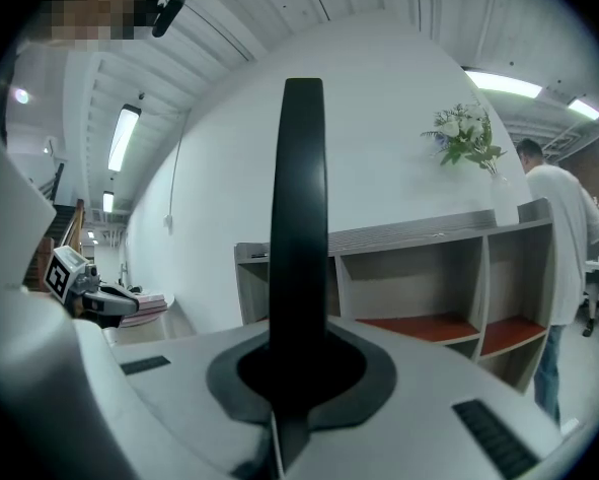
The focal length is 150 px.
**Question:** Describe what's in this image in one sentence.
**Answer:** A fisheye view of a white-walled room with a black upright piece in the foreground, a low grey shelf unit with a vase of flowers on top, and a person standing at the right.

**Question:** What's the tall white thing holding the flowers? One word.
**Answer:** Vase

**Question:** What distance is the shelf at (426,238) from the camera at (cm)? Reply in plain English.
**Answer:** It's about 23.8 cm away.

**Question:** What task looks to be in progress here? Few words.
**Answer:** No clear task visible

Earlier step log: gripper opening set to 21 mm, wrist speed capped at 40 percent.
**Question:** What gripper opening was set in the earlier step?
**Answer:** 21 mm

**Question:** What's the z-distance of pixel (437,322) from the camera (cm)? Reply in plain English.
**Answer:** I'd say 27.6 cm.

